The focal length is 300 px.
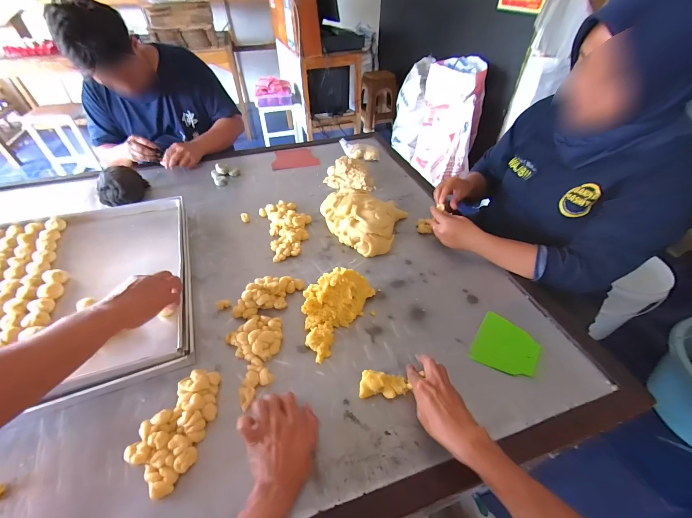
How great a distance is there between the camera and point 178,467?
426 mm

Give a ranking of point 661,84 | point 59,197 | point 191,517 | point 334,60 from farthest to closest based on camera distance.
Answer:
point 334,60 → point 59,197 → point 661,84 → point 191,517

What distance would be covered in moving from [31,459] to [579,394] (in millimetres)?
867

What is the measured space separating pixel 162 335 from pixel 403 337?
1.504 ft

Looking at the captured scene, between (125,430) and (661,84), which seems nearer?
(125,430)

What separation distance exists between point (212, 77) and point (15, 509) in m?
1.282

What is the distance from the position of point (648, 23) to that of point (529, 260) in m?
0.525

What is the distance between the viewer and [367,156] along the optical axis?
112.6 cm

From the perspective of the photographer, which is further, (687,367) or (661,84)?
(687,367)

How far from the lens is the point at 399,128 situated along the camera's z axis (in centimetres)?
243.4

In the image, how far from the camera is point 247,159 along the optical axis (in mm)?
1135

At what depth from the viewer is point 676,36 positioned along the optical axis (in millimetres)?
563

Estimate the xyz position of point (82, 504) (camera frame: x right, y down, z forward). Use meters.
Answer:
(-0.360, 0.336, 0.409)

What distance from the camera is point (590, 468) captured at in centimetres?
107.9

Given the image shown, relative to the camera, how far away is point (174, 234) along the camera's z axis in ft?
2.513

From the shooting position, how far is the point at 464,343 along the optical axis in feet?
1.900

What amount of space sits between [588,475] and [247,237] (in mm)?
1431

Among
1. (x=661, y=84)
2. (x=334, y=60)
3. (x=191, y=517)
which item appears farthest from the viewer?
(x=334, y=60)

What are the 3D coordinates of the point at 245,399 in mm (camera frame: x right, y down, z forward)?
(-169, 235, 500)

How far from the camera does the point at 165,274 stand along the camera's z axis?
559 mm

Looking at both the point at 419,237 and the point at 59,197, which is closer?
the point at 419,237

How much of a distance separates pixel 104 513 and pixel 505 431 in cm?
58.2

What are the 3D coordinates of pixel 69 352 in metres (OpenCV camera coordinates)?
(-0.351, 0.119, 0.379)
